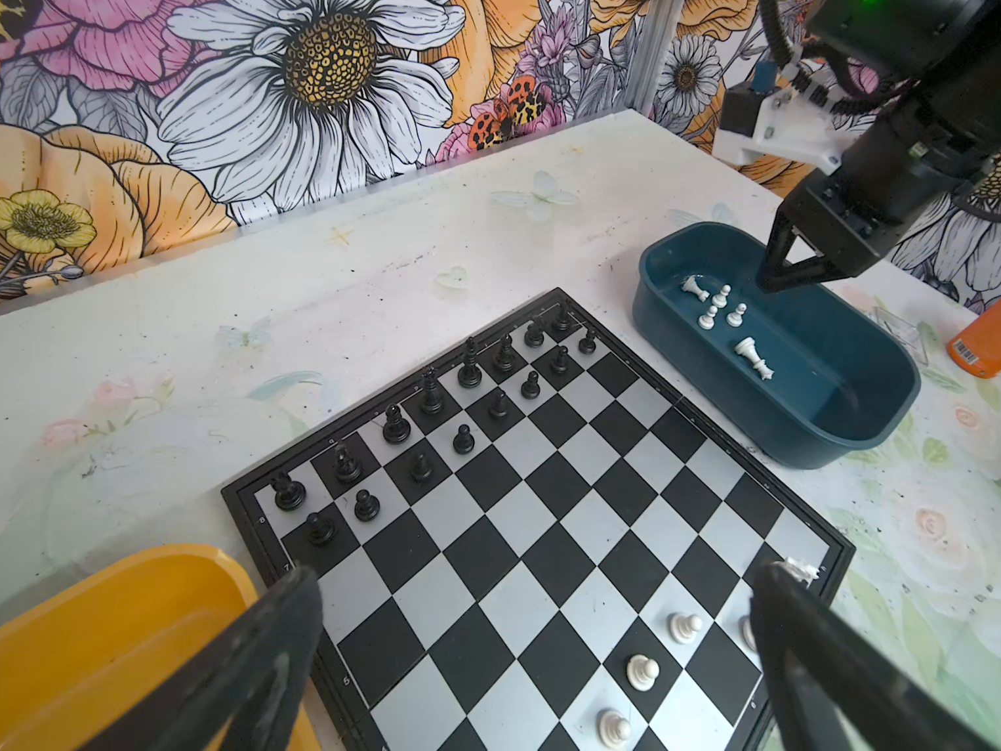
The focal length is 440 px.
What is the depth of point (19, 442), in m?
0.313
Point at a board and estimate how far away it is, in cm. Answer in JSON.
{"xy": [521, 568], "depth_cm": 28.8}
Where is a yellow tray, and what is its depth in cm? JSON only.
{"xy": [44, 681], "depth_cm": 21.9}
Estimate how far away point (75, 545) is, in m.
0.280
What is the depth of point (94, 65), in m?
0.352
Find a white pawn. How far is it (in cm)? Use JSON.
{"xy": [683, 623], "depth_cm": 27.2}
